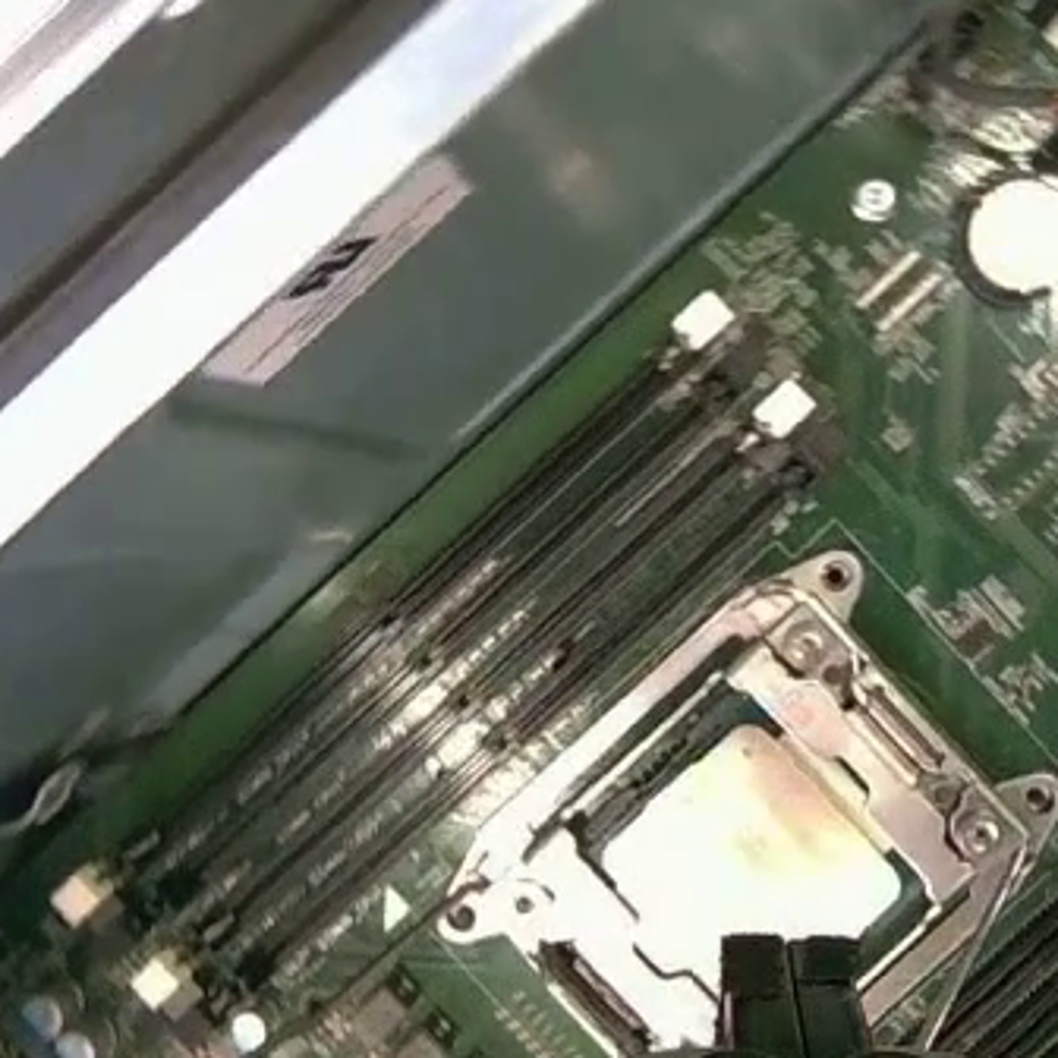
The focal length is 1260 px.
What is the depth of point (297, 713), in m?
0.23
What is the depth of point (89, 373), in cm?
8.2
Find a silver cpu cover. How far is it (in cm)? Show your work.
Position in the image: (763, 788)
Edges: (579, 1016), (918, 710)
Apparent size = sqrt((918 - 579)^2 + (1016 - 710)^2) = 457 px
Physical size ≈ 8.3 cm
Depth = focal length * physical size / apparent size = 1260 * 8.3 / 457 = 22.9 cm
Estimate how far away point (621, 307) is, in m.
0.23
